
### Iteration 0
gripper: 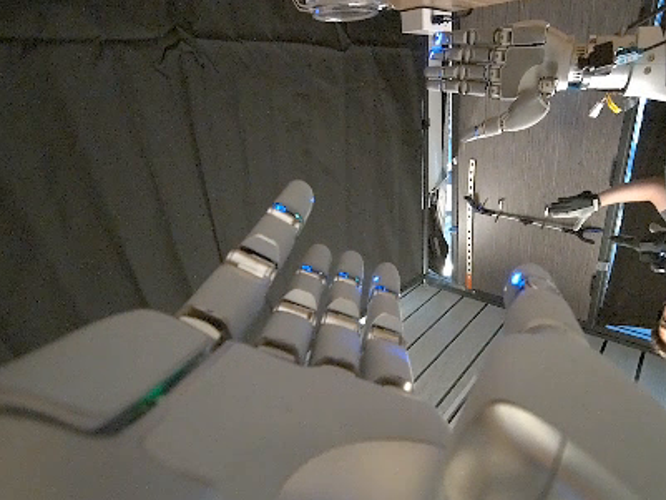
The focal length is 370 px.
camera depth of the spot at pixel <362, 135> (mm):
1108
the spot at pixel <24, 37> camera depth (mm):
624
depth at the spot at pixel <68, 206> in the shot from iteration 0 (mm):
717
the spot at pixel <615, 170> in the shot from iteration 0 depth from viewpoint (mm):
1657

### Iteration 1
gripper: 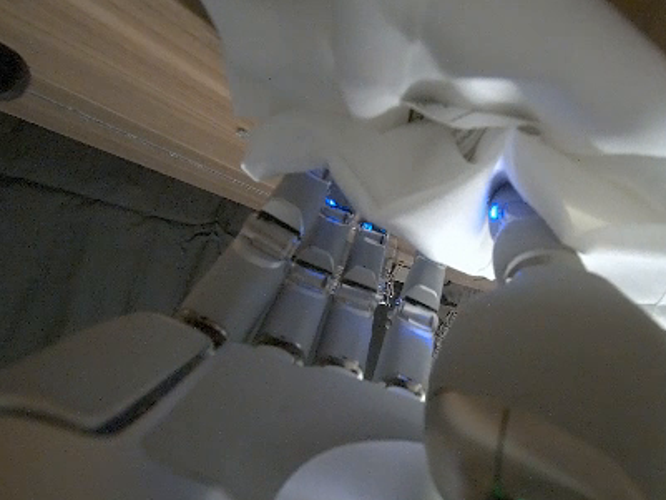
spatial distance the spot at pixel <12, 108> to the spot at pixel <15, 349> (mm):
398
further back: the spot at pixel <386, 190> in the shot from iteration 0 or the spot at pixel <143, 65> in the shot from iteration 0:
spot at pixel <386, 190> in the shot from iteration 0
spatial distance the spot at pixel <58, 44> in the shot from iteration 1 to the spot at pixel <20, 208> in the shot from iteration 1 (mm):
558
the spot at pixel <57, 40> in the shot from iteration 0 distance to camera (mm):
645
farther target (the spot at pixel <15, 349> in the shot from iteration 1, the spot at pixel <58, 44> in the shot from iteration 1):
spot at pixel <15, 349> in the shot from iteration 1
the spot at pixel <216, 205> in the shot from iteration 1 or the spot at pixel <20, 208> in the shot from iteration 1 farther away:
spot at pixel <216, 205> in the shot from iteration 1
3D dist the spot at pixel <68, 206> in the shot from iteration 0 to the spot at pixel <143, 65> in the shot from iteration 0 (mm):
252
